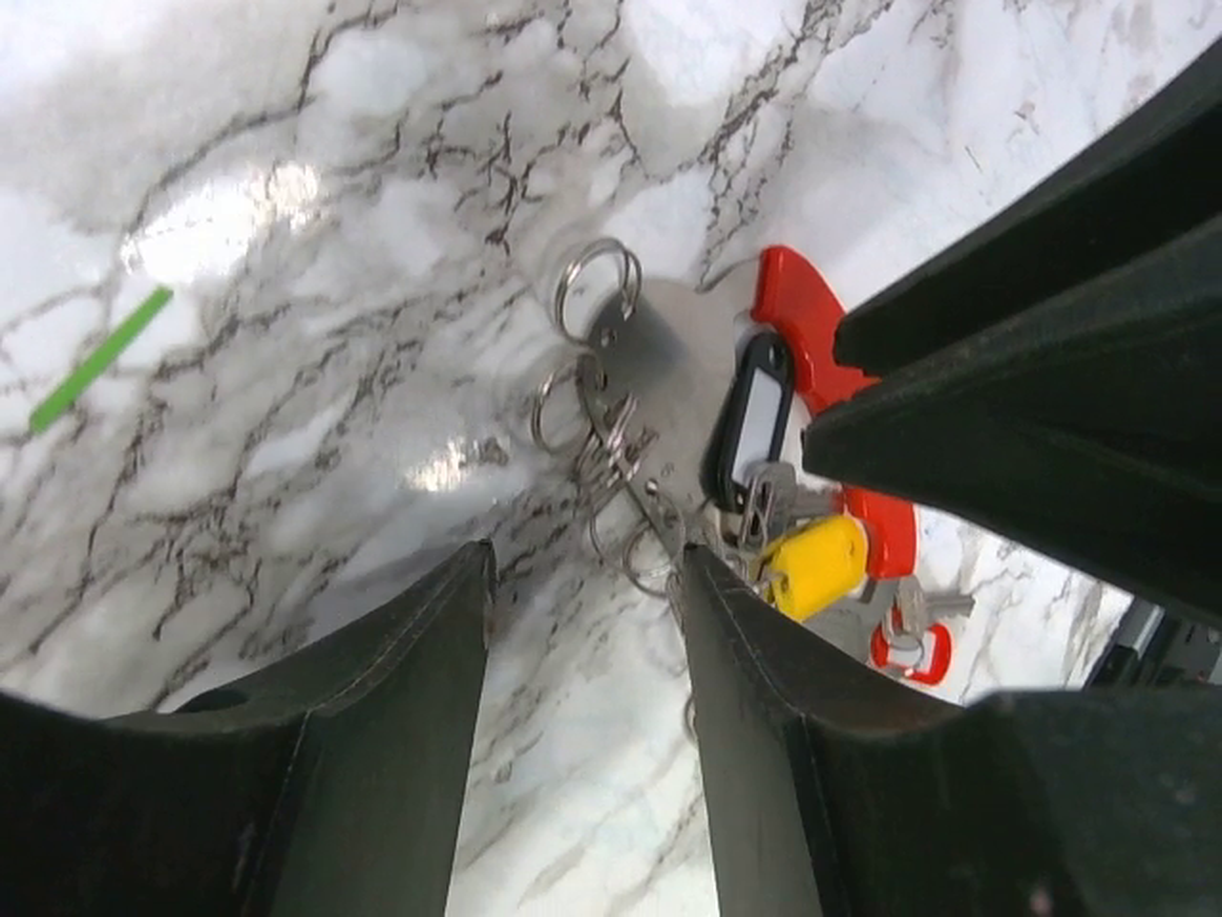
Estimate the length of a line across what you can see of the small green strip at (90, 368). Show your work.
Actual size: about 2.8 cm
Opposite edges: (30, 429), (169, 290)
Size in pixels = sqrt((169 - 30)^2 + (429 - 290)^2) = 197 px
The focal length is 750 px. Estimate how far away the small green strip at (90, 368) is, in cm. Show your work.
Distance = focal length * actual size / size in pixels = 750 * 2.8 / 197 = 10.7 cm
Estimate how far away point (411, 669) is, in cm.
9.1
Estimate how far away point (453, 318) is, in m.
0.145
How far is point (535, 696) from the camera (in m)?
0.165
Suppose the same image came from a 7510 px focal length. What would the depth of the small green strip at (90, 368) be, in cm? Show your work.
Distance = focal length * actual size / size in pixels = 7510 * 2.8 / 197 = 106.7 cm
